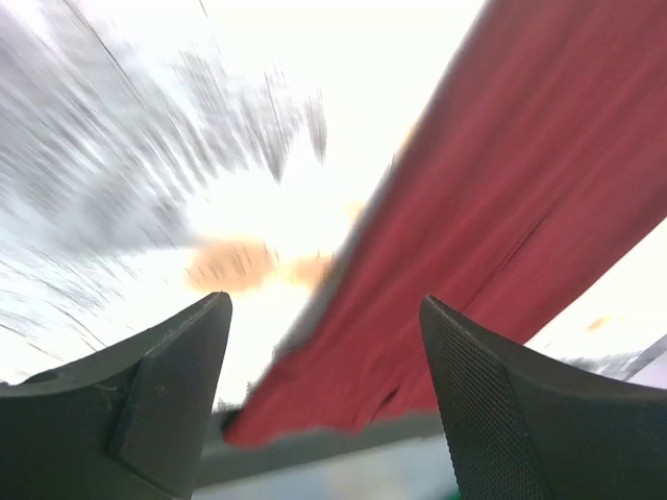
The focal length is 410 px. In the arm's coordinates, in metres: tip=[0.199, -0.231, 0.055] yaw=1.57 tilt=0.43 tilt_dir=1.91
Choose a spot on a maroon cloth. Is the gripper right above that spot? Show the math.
Maroon cloth: pixel (532, 179)
Spot straight below the gripper: (281, 230)
Offset right in the image ≈ 0.138 m
Offset up in the image ≈ -0.003 m
Image right, in the arm's axes = (cos(yaw), sin(yaw)) = (cos(1.57), sin(1.57)) = (0.001, 1.000)
Image up, in the arm's axes = (-sin(yaw), cos(yaw)) = (-1.000, 0.001)
Move = offset right × image right + offset up × image up = 0.138 × (0.001, 1.000) + (-0.003) × (-1.000, 0.001) = (0.003, 0.138) m
New position = tip + move = (0.199, -0.231) + (0.003, 0.138) = (0.202, -0.093) m
Length of the move = √(0.003² + 0.138²) = 0.138 m
Lined up (within 0.02 m)? 0.138 ≥ 0.02, so no
